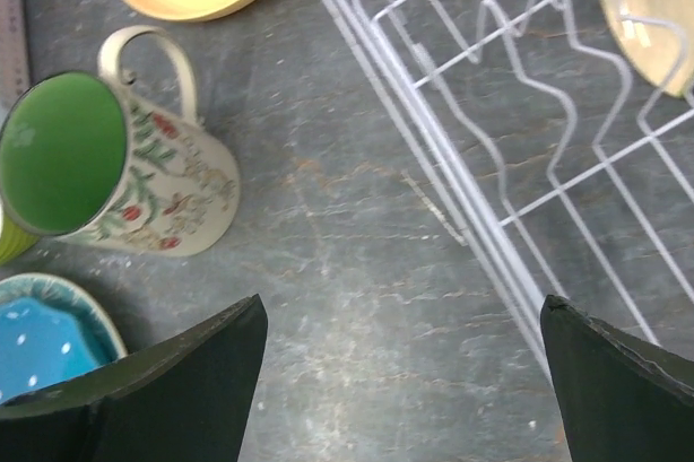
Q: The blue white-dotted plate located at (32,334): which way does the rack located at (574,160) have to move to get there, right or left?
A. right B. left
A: B
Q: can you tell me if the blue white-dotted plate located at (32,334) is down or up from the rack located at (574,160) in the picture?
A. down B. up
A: A
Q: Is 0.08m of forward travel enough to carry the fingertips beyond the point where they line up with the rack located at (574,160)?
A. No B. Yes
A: A
